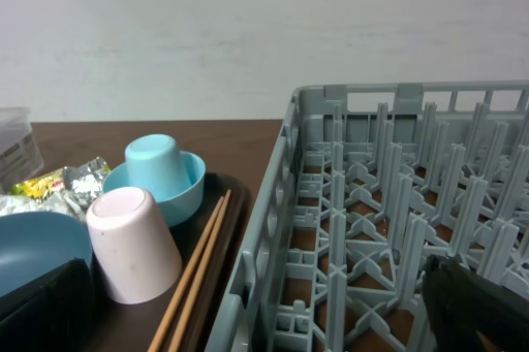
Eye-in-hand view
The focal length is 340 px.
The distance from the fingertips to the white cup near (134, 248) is 0.200 m.
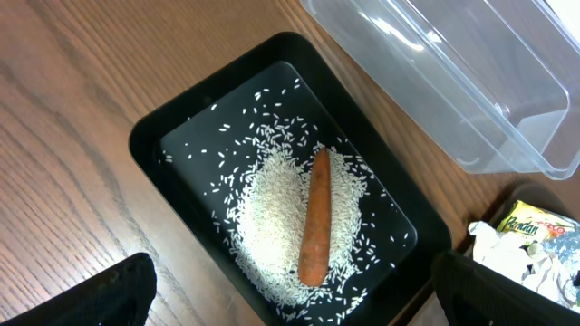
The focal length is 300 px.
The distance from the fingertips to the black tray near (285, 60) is 0.251 m.
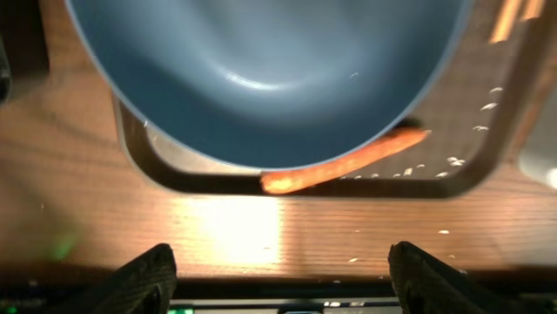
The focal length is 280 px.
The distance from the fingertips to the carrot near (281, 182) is 0.109 m.
